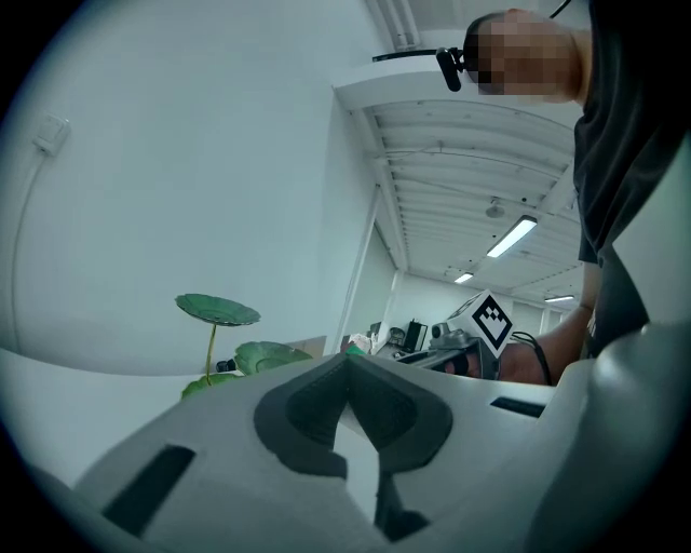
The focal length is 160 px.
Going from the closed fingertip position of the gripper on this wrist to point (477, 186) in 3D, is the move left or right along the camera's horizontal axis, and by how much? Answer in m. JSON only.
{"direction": "right", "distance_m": 1.503}

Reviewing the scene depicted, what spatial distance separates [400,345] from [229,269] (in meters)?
5.26

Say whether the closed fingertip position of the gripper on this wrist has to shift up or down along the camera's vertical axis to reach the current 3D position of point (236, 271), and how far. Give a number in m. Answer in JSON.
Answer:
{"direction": "up", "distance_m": 0.059}

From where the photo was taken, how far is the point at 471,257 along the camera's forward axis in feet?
10.27

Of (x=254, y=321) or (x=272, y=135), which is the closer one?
(x=254, y=321)

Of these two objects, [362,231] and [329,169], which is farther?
[362,231]

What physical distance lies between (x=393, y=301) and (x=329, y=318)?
374.3 centimetres

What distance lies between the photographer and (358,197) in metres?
1.45

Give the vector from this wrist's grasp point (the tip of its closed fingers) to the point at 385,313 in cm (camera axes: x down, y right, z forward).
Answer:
(115.8, 121.5, 456.9)

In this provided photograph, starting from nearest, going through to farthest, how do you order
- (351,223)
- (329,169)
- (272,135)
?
(272,135), (329,169), (351,223)

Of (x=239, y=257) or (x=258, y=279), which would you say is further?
(x=258, y=279)

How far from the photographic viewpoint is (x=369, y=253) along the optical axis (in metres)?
2.54

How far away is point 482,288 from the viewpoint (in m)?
4.23

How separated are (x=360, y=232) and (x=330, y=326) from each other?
0.96 meters

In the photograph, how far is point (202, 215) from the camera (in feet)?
1.43

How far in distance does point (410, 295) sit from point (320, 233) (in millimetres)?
4560

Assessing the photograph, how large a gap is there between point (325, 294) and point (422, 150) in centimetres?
162.5

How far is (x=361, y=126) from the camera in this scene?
1.08 m

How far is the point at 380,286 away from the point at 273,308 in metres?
2.98

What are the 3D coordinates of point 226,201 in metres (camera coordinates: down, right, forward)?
(-0.264, -0.436, 0.497)

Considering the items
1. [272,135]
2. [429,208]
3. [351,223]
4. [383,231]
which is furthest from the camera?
[383,231]

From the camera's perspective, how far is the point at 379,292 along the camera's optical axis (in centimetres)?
353.1

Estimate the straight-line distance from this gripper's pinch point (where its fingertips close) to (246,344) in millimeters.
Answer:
350

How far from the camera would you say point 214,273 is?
0.51 meters

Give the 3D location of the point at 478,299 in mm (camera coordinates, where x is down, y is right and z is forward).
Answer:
(33, 163, 164)

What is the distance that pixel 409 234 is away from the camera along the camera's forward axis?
3.21m

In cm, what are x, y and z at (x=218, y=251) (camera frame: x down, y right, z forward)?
(-8.1, -46.5, 51.5)
